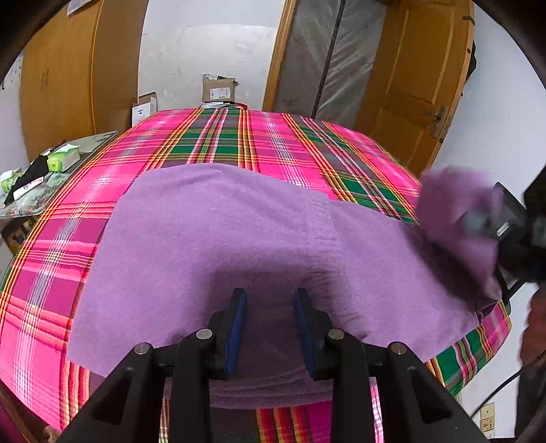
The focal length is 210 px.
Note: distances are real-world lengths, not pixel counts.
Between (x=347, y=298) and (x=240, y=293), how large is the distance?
2.79 inches

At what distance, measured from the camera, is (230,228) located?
150mm

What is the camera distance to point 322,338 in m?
0.078

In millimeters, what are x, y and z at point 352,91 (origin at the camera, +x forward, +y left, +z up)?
(1379, -699, 1281)

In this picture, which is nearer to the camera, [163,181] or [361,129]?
[163,181]

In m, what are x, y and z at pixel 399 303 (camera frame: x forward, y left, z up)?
(0.142, -0.104, -0.052)

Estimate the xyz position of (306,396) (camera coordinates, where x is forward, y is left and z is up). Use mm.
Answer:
(95, -21, -91)

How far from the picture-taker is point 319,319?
92mm

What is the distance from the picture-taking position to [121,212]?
13.8 centimetres

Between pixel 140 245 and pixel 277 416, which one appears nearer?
pixel 277 416

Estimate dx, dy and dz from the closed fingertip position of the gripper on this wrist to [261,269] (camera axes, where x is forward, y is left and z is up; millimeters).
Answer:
(2, 6, 16)

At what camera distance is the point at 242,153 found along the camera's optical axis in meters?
0.322

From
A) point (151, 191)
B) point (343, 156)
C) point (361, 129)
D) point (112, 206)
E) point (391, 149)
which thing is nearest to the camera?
point (151, 191)

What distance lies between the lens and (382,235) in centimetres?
19.6

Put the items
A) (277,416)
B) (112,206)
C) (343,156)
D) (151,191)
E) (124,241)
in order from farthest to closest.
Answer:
1. (343,156)
2. (112,206)
3. (151,191)
4. (124,241)
5. (277,416)

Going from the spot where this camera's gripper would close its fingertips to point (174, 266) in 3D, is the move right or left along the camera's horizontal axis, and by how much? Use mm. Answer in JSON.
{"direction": "left", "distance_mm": 63}

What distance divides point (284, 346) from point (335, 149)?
17.47 inches

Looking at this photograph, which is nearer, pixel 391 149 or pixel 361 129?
pixel 391 149

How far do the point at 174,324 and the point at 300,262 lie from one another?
0.294 ft

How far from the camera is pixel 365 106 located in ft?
4.499

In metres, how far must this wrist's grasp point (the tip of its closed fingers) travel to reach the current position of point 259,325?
0.024

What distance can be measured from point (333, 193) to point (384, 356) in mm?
240

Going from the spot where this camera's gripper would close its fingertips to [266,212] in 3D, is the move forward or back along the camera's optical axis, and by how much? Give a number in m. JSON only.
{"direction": "forward", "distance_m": 0.037}

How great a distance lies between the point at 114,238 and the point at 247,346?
0.121m

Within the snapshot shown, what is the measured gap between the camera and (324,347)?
7.3 cm

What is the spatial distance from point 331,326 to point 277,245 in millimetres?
71

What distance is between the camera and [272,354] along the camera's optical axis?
102mm
